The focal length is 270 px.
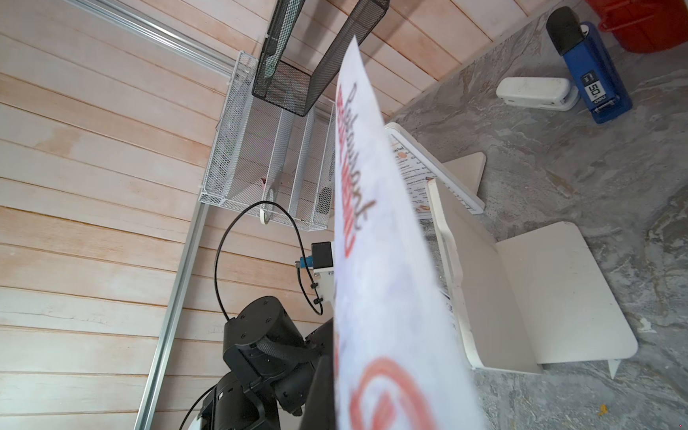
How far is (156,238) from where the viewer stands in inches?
23.90

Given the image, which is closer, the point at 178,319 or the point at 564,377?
the point at 564,377

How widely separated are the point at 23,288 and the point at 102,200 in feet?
0.673

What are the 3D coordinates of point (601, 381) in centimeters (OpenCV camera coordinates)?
(27.6, 16.6, 29.1)

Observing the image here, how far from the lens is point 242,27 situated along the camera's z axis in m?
0.612

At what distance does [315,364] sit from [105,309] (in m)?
0.559

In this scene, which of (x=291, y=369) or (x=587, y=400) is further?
(x=587, y=400)

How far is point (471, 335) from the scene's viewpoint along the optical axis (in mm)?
201

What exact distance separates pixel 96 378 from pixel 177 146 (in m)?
0.505

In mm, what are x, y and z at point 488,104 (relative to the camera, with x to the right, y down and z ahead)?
(266, -190, 501)

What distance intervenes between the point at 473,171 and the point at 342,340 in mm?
482

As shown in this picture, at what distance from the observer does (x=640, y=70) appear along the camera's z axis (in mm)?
325

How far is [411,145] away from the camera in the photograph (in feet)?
1.259

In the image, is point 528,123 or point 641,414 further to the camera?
point 528,123

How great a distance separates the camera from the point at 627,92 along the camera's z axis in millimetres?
327

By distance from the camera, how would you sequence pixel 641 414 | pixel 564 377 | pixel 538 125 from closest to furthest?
pixel 641 414 < pixel 564 377 < pixel 538 125

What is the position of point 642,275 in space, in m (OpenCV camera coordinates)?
(0.309, 0.059, 0.285)

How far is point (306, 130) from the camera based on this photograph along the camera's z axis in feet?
2.304

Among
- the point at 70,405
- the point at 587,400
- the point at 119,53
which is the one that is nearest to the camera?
the point at 587,400

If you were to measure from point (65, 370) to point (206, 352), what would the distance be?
259mm

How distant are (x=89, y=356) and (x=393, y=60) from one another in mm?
905

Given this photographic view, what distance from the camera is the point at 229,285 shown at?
2.199 feet

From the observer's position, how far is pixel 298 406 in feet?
0.922
